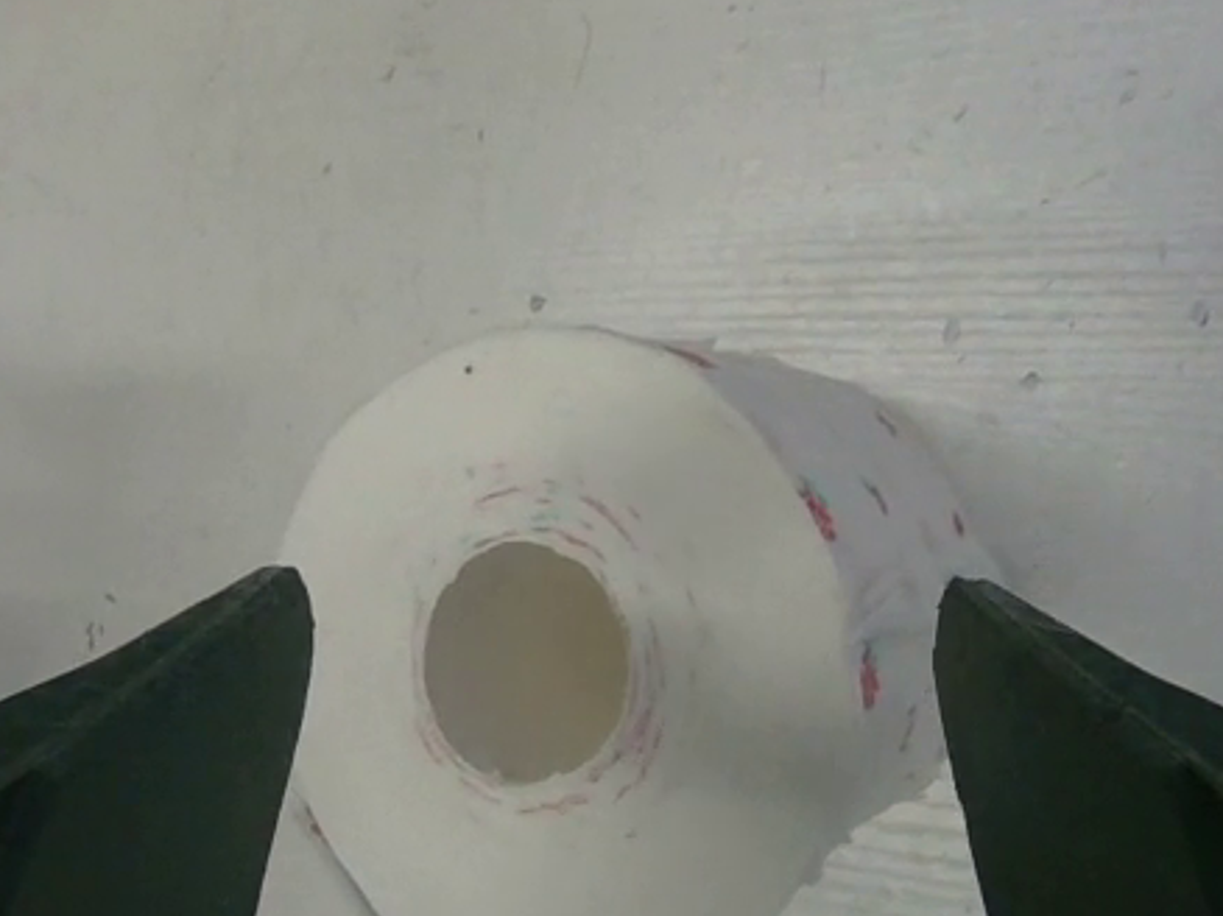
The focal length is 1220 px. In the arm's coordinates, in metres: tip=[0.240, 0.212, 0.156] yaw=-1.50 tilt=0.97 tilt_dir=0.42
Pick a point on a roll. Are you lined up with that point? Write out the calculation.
Roll: at (632, 543)
Spot straight below the gripper: (736, 568)
Gap right in the image ≈ -0.018 m
Gap up in the image ≈ 0.003 m
Image right, in the arm's axes = (cos(yaw), sin(yaw)) = (cos(-1.50), sin(-1.50)) = (0.071, -0.997)
Image up, in the arm's axes = (-sin(yaw), cos(yaw)) = (0.997, 0.071)
Move = gap right × image right + gap up × image up = -0.018 × (0.071, -0.997) + 0.003 × (0.997, 0.071) = (0.002, 0.018) m
New position = tip + move = (0.240, 0.212) + (0.002, 0.018) = (0.242, 0.230) m
Length of the move = √(0.002² + 0.018²) = 0.018 m
Lined up (within 0.02 m)? 0.018 < 0.02, so yes
